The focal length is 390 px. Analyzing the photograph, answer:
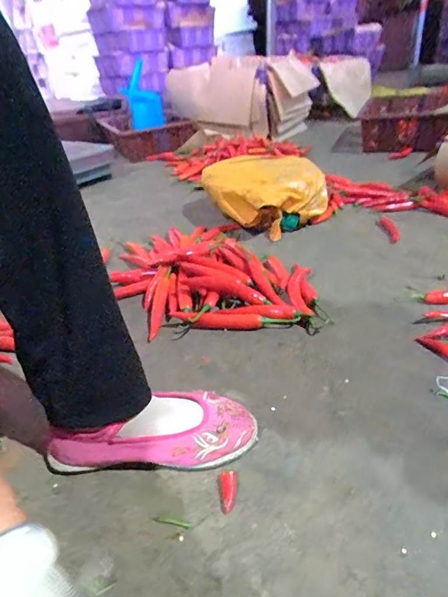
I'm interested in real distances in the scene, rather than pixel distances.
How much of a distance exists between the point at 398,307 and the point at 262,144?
0.934 meters

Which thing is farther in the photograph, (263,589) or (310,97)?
(310,97)

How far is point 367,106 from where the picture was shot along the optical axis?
1.550 m

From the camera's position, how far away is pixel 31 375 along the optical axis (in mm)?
377

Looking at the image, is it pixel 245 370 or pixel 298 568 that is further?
pixel 245 370

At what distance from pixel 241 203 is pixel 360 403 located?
0.513 meters

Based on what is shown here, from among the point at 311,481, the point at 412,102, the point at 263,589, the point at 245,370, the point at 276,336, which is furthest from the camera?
the point at 412,102

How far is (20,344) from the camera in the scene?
36.3cm

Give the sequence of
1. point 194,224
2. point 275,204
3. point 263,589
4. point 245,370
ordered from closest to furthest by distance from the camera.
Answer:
point 263,589 < point 245,370 < point 275,204 < point 194,224

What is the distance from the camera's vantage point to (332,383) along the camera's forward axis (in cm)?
50.0

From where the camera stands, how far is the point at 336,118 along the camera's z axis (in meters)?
1.861

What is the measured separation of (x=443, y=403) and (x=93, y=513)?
0.406 metres

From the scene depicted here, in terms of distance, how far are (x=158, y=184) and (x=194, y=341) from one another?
88.7cm

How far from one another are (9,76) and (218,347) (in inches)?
15.94

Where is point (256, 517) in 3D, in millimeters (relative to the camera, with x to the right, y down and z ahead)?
(31, 209, 371)

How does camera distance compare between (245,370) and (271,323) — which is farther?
(271,323)

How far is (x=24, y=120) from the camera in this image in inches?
11.31

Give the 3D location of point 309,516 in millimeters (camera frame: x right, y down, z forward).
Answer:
(81, 207, 368)

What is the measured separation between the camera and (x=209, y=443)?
0.408m

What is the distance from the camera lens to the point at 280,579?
1.080 ft

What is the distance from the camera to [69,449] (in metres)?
0.414

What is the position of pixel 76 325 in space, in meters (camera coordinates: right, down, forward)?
(-0.135, 0.024, 0.357)

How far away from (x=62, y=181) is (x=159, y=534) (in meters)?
0.330
